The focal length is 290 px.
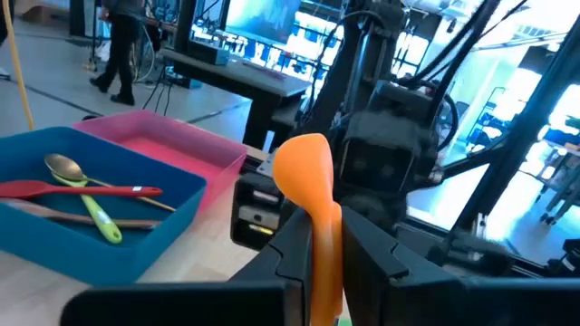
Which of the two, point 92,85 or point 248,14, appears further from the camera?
point 92,85

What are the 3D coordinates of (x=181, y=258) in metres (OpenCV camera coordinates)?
(-0.141, 0.117, 0.371)

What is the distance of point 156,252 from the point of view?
1.131ft

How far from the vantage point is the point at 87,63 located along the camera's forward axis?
155.63 inches

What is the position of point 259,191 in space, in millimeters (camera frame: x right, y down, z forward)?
(-24, 19, 214)

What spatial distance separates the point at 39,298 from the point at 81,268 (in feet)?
0.127

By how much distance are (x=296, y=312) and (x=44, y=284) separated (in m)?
0.356

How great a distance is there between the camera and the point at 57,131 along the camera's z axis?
1.427ft

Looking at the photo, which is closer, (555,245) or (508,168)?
(508,168)

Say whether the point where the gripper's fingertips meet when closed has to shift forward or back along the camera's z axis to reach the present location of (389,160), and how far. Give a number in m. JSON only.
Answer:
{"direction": "forward", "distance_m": 0.086}

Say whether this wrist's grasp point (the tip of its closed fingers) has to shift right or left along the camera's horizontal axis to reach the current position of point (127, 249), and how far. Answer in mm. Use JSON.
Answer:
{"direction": "left", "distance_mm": 167}

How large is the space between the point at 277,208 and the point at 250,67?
3.444 ft

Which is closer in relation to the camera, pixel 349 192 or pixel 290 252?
pixel 290 252

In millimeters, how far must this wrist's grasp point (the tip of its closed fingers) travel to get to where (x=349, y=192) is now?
106

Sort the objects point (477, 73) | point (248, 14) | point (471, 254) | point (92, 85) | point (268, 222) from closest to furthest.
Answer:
point (471, 254) < point (268, 222) < point (248, 14) < point (92, 85) < point (477, 73)

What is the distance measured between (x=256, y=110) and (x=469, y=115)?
15.213ft

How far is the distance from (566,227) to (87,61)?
252.98 inches

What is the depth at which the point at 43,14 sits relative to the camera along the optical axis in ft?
15.648

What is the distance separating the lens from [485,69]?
4325 mm

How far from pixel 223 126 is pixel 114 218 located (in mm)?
2989

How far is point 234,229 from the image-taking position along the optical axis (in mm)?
225

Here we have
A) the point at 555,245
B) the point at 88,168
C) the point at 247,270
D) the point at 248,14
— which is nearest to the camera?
the point at 247,270

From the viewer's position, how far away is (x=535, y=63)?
4077mm

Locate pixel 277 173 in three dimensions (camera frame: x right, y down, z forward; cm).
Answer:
(-0.5, 0.3, 10.4)

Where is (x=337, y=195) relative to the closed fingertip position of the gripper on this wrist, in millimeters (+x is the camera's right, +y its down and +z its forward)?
(22, 2, 102)

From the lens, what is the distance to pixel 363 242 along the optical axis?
75 mm

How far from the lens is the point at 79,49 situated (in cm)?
461.2
